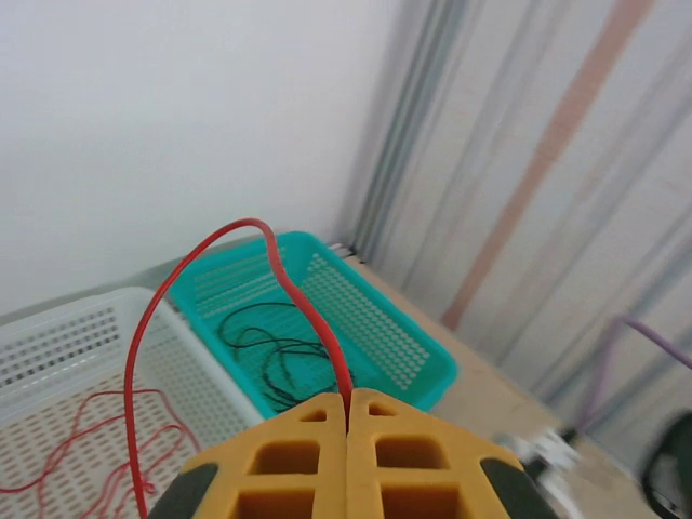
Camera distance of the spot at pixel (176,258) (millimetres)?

Close to 650 millimetres.

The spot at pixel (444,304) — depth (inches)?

Maybe 33.3 inches.

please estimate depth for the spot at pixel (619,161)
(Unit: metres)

Somewhere near 0.574 metres.

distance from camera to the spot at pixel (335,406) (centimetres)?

About 8.3 centimetres.

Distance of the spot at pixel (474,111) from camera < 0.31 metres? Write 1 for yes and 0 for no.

0

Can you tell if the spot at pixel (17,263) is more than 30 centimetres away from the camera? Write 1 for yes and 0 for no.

1

